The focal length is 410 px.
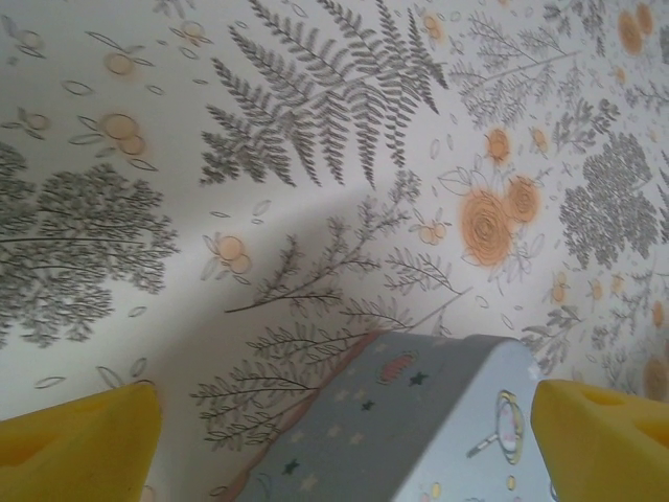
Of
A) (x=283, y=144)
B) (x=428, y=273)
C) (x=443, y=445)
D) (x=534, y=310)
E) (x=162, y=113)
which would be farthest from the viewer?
(x=534, y=310)

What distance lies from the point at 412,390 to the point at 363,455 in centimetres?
2.6

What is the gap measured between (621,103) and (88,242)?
40.6 cm

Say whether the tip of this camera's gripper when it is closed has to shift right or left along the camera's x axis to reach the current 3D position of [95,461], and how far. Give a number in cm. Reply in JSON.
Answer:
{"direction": "left", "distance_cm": 4.5}

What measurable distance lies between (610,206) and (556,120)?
86mm

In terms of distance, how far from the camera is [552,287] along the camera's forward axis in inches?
10.57

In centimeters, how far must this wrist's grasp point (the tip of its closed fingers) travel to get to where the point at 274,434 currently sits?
8.7

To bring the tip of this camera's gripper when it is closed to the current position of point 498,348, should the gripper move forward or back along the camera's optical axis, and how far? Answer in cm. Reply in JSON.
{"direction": "forward", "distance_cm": 3.3}

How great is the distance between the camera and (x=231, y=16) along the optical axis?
6.89 inches

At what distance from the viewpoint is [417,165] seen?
22.0cm

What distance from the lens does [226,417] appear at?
157 millimetres

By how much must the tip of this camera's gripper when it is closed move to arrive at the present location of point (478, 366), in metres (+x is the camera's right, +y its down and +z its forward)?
(0.041, 0.001, 0.031)

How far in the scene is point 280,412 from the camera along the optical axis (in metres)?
0.168

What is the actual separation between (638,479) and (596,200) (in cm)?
29.6

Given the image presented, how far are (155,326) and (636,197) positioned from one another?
37.9 cm

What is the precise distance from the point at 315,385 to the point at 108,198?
111 millimetres

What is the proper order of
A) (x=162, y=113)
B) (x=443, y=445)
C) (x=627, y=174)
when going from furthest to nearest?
(x=627, y=174) → (x=162, y=113) → (x=443, y=445)

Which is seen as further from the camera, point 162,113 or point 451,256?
point 451,256

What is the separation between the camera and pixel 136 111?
152 millimetres

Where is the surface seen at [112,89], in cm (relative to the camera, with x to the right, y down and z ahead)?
(-8.3, -6.0, 14.9)

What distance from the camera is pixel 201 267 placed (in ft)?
0.519

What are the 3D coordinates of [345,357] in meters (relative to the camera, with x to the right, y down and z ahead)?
(0.003, 0.048, 0.186)

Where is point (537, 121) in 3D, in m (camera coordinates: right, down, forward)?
(0.139, -0.090, 0.281)

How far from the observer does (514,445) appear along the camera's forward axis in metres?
0.127

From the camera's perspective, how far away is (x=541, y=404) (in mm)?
91

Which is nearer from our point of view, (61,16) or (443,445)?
(443,445)
